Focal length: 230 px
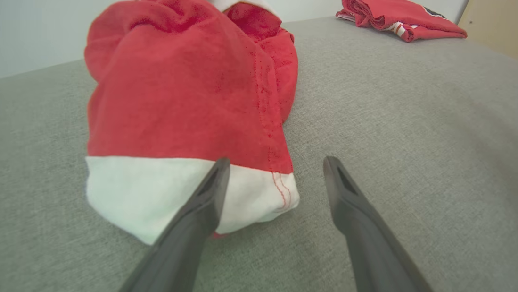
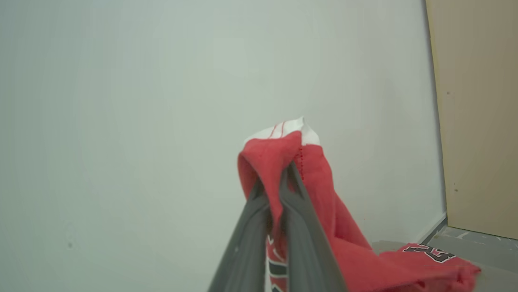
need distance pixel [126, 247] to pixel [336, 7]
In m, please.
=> about 0.935 m
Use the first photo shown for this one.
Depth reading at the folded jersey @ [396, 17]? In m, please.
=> about 0.351 m
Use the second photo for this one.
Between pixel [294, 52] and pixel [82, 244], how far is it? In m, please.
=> about 0.688 m
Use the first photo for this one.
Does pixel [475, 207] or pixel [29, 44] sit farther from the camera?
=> pixel [29, 44]
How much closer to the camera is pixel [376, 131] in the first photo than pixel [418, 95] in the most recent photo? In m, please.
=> 0.860 m
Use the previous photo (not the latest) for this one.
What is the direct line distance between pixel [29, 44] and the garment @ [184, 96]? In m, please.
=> about 0.513 m
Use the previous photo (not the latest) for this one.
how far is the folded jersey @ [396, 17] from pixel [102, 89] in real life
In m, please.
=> about 0.418 m
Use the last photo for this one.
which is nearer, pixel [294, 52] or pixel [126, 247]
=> pixel [126, 247]
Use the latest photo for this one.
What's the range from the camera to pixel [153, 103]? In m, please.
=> about 0.495 m
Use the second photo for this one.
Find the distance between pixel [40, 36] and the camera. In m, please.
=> about 0.411 m
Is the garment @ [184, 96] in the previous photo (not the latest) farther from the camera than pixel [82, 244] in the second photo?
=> no
